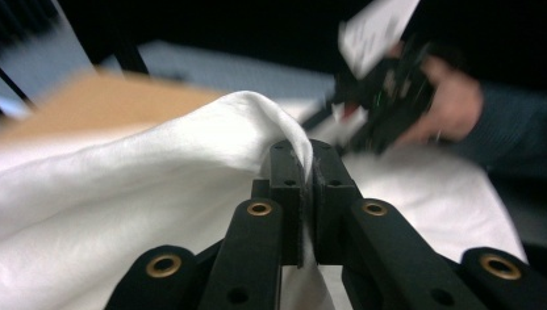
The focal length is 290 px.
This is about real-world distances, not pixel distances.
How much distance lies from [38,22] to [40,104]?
1991mm

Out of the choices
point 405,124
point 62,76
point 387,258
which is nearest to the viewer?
point 387,258

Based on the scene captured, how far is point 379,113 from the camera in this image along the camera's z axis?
273mm

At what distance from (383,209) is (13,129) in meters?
0.531

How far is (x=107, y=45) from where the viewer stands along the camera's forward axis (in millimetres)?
1261

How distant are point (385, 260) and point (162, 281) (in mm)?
43

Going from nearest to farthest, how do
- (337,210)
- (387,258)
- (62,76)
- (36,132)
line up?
(387,258), (337,210), (36,132), (62,76)

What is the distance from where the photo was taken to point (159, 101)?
446 mm

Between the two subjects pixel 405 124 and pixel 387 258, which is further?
pixel 405 124

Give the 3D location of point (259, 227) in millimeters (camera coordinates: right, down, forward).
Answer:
(-3, 17, 67)

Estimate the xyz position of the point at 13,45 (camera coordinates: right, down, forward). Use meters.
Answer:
(-1.606, -0.679, 1.757)

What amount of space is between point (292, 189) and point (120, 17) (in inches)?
54.13

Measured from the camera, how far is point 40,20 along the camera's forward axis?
1863mm

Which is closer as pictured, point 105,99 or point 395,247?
point 395,247

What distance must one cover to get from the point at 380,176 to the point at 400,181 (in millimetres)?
23

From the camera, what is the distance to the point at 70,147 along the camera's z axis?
1.247ft

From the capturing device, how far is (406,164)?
1.098ft

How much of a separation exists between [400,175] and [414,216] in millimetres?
50

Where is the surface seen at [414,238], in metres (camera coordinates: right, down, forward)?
(0.031, 0.018, 0.062)

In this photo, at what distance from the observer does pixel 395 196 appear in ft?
1.034

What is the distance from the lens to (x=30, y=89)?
156.6 cm

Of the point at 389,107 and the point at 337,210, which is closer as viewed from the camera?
the point at 337,210

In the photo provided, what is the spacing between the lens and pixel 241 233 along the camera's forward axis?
0.214ft
